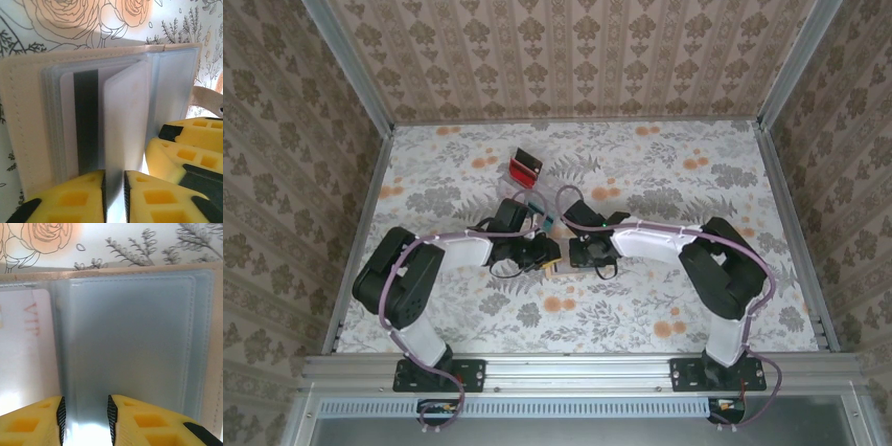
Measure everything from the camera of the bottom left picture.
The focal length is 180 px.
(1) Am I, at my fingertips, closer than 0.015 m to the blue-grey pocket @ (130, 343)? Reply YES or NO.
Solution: NO
